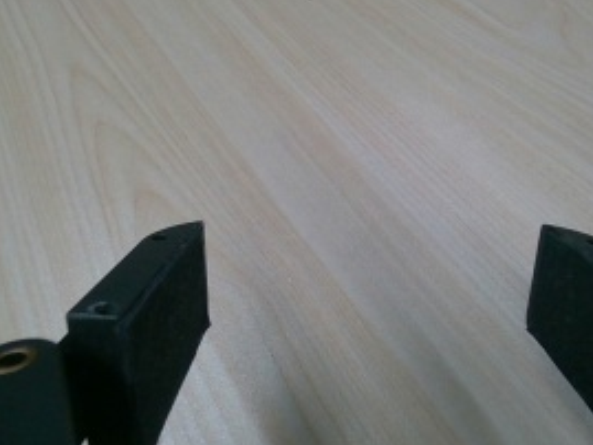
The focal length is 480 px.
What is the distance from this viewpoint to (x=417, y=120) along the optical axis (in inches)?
6.74

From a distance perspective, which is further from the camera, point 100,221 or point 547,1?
point 547,1

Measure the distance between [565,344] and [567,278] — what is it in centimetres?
1.2

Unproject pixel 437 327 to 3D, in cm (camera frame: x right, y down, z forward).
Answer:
(3.9, 2.9, 13.0)

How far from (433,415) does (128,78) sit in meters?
0.175

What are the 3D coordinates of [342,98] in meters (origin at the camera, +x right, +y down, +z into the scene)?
(0.018, -0.048, 0.183)

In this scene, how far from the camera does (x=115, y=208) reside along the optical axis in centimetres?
16.9

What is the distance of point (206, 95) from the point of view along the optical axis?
0.193 meters

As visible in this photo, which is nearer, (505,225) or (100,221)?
(505,225)

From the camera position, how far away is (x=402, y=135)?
0.553 feet

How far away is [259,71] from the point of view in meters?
0.197

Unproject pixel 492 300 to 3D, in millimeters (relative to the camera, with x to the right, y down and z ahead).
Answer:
(55, 22, 132)

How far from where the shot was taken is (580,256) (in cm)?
7.9

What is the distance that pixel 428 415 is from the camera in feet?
0.389

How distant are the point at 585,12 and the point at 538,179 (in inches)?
3.68

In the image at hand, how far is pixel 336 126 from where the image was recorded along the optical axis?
0.574ft

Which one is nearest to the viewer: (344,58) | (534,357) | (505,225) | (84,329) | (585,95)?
(84,329)

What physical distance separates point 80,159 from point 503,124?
15.6 cm

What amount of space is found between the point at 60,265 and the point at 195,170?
0.053 metres

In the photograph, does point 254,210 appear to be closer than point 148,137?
Yes

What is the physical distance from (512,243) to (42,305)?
145 mm

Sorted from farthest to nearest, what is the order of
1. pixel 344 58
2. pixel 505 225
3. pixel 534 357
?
pixel 344 58 > pixel 505 225 > pixel 534 357

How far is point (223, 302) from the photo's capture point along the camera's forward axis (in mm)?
143
